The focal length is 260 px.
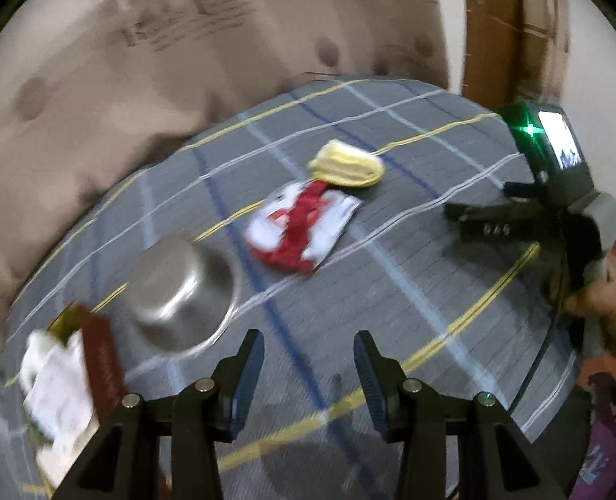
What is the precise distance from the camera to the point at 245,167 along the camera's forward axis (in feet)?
1.123

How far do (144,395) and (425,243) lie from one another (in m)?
0.293

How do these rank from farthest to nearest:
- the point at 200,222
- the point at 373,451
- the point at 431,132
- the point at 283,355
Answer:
the point at 431,132
the point at 200,222
the point at 283,355
the point at 373,451

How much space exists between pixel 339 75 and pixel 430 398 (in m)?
0.636

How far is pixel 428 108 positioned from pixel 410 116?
0.055 m

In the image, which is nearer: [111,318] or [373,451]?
[373,451]

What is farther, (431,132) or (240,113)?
(240,113)

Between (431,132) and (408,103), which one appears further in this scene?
(408,103)

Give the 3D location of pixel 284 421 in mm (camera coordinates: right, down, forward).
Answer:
(-16, 117, 146)

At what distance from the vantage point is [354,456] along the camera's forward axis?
0.409 ft

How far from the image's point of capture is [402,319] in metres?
0.180

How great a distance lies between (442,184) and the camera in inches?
10.43

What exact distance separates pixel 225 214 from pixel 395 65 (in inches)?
24.19

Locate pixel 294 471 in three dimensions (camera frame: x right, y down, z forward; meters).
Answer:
(-0.009, 0.146, 0.123)

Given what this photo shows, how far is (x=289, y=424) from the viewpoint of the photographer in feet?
0.475

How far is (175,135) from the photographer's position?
0.388m

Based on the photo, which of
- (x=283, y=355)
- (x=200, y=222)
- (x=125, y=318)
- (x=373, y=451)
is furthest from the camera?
(x=200, y=222)

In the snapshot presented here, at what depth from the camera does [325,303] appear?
7.84 inches

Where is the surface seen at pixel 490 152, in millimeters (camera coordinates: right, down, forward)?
(274, -153, 296)

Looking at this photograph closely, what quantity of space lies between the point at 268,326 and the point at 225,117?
414mm

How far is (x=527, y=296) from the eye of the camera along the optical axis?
0.166 metres

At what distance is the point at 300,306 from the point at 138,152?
41.3 cm

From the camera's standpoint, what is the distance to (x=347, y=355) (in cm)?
17.1
